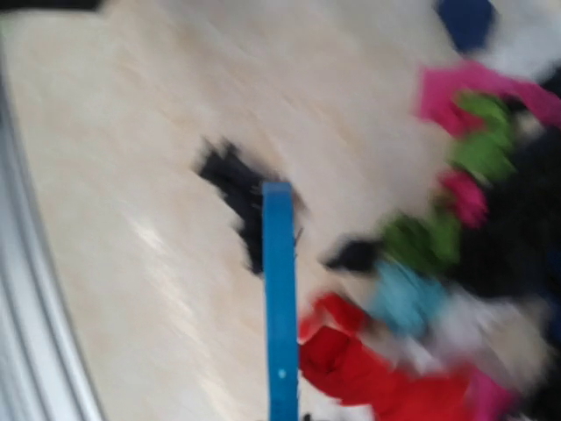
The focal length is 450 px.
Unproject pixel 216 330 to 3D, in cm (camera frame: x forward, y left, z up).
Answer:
(28.1, 3.8, -7.7)

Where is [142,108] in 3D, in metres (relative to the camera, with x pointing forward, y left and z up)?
(0.335, 0.104, 0.079)

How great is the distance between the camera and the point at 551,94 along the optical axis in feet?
0.84

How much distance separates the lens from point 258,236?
0.28 metres

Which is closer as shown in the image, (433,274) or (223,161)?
(433,274)

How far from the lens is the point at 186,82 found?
332mm

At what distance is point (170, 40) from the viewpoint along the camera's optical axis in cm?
34.5

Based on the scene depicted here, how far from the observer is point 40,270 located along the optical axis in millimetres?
319

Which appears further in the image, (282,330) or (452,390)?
(452,390)

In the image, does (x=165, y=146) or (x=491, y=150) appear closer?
(x=491, y=150)

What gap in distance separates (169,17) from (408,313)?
29.5 cm

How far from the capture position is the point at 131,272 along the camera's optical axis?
303 millimetres

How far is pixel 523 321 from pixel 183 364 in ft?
0.70

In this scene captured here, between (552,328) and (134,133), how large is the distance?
31.5 cm

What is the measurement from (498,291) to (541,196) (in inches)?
2.49

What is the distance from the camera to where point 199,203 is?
30.5cm

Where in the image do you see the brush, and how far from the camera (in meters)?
(279,299), 0.107 meters

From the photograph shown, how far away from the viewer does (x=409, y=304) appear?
0.24 meters
